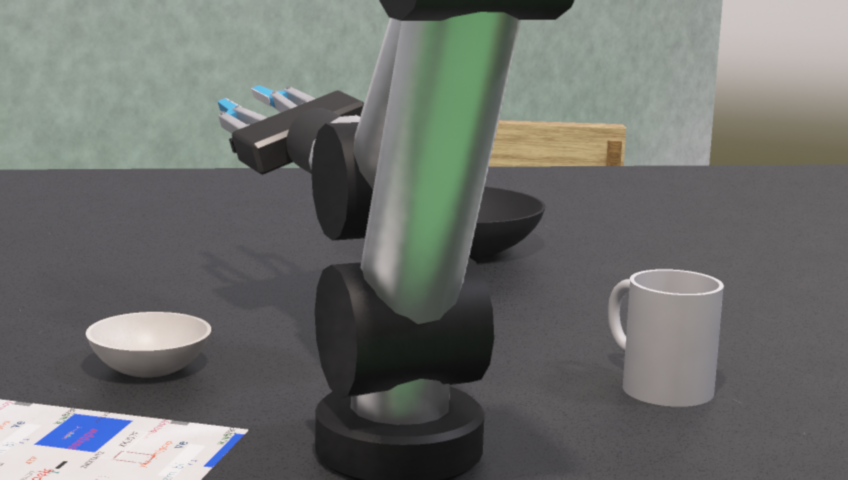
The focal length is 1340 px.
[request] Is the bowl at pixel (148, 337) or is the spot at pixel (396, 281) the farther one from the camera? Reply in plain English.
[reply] The bowl at pixel (148, 337) lies farther out.
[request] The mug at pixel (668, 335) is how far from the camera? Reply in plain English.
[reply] Somewhere near 103.2 centimetres.
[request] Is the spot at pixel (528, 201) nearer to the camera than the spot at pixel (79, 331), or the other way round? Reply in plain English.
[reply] The spot at pixel (79, 331).
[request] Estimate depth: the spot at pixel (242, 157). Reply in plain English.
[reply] 116.4 centimetres from the camera.
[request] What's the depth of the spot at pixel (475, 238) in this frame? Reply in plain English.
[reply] About 140.4 centimetres.
